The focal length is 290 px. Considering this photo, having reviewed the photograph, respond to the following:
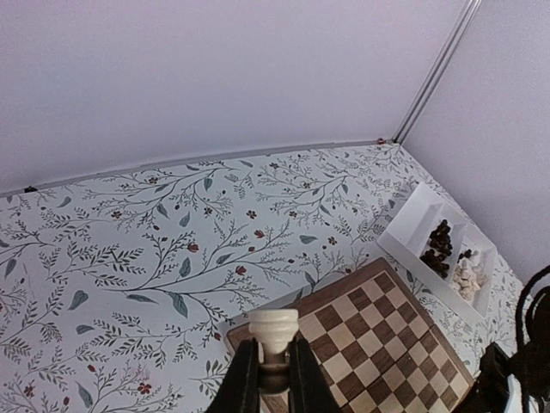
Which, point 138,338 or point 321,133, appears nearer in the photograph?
point 138,338

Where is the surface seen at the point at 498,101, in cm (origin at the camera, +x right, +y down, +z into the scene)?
(61.0, -27.3, 59.9)

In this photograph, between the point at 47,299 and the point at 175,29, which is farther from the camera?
the point at 175,29

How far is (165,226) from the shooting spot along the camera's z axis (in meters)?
0.41

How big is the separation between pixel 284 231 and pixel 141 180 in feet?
0.82

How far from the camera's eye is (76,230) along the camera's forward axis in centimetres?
35.1

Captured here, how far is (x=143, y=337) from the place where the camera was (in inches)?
11.43

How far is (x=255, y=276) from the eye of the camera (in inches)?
15.55

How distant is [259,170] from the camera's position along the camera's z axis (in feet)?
1.82

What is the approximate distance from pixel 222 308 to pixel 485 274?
1.823 feet

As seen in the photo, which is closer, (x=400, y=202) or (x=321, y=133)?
(x=400, y=202)

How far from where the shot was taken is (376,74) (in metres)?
0.63

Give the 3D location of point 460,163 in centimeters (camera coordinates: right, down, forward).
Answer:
(55.3, -11.2, 73.9)

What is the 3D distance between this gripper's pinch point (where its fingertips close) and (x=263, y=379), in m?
0.01

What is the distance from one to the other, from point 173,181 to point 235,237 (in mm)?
146

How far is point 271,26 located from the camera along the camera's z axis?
420 millimetres

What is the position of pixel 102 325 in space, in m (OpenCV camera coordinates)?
(-0.198, 0.144, 0.281)

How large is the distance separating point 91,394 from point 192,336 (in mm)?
139

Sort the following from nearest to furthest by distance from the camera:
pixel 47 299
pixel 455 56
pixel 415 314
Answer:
1. pixel 47 299
2. pixel 415 314
3. pixel 455 56

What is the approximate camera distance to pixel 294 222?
19.17 inches

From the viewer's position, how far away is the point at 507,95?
0.57 m

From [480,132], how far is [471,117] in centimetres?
5.0

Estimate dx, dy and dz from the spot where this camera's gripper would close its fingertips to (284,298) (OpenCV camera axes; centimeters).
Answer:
(1.5, 7.8, 28.9)

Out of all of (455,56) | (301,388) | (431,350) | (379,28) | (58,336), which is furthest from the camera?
(455,56)

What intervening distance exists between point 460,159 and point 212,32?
2.436 ft

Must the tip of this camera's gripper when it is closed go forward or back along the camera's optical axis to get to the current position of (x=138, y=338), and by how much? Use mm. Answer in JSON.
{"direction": "forward", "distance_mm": 193}

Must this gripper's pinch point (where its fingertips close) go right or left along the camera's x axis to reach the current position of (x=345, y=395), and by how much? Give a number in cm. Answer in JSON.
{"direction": "right", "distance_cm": 8.4}
